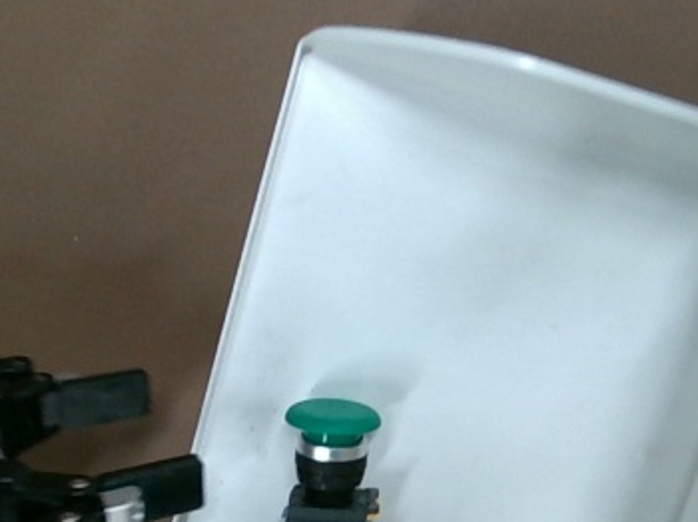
### how far away is the button seen at (328, 491) from the camera in this shot
Answer in m. Roughly is fine.
I'd say 0.30 m.

### How far apart, point to point, are the button seen at (328, 491) and the drawer floor seen at (547, 267)? Answer in m. Roughly is fine.
It's about 0.13 m.

### What's the depth of the drawer floor seen at (547, 267) in this frame? Answer in m. Roughly is fine.
Close to 0.33 m.

### how far apart the point at (461, 60) and the point at (405, 333)
Answer in m. Roughly is fine.
Approximately 0.11 m.

### Of the point at (405, 333) and the point at (515, 80), which is a longer way from the camera?
That's the point at (405, 333).

### Is the point at (407, 353) further back in the scene than the point at (401, 4)? Reply YES or NO.
NO

